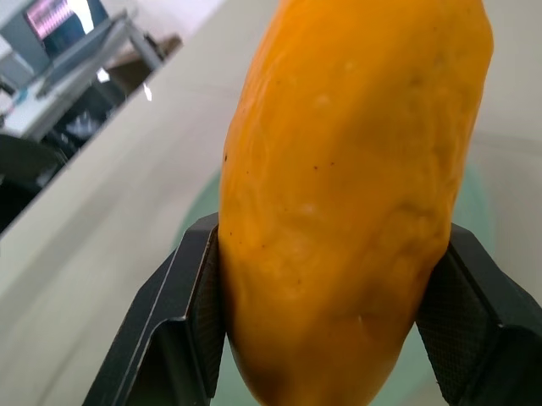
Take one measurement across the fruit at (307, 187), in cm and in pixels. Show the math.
Physical span: about 4.8 cm
Endpoints: (222, 168), (451, 221)
Span in the image = sqrt((451 - 222)^2 + (221 - 168)^2) = 235 px
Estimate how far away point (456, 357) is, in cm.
6.3
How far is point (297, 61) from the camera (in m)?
0.061
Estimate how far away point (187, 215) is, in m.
0.291
